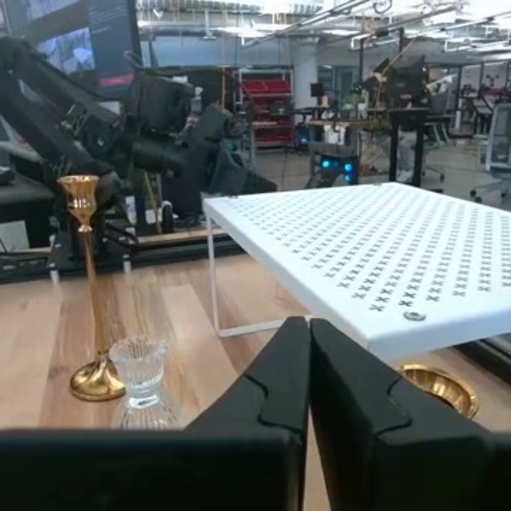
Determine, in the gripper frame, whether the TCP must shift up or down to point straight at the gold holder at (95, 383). You'd move down.
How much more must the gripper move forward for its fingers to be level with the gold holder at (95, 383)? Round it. About 10 in along the axis.
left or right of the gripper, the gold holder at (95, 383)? Left for the gold holder at (95, 383).
